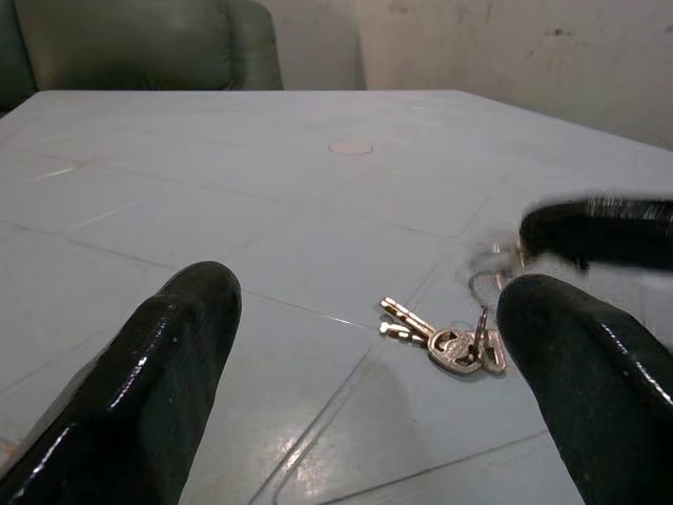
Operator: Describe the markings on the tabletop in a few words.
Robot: thin, dark, straight lines and scratches
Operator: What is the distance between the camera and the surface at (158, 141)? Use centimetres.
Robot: about 47.8 cm
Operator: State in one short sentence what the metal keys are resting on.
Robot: The keys are resting on a pale grey tabletop.
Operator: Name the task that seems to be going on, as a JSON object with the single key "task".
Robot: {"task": "picking up or handling a bunch of keys on a table"}
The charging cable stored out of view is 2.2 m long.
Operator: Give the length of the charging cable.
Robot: 2.2 m
